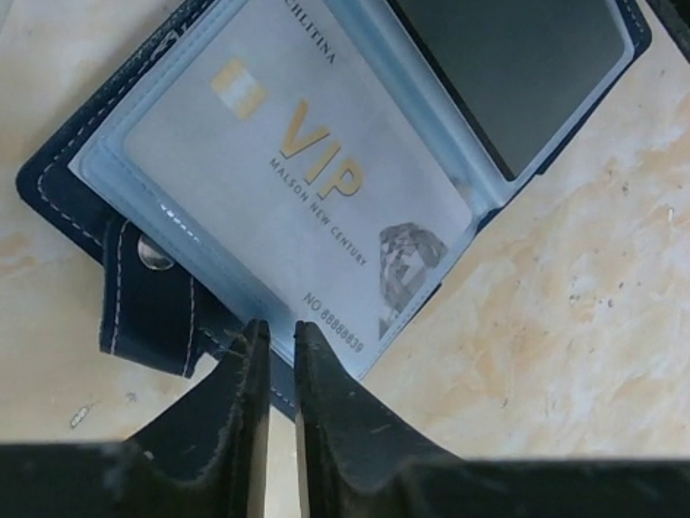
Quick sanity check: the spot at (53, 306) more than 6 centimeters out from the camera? yes
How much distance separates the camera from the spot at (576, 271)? 22.6 centimeters
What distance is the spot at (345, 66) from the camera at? 14.7 centimeters
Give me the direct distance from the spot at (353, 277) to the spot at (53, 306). 7.1 centimeters
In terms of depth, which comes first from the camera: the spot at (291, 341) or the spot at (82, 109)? the spot at (82, 109)
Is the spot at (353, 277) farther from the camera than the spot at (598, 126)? no
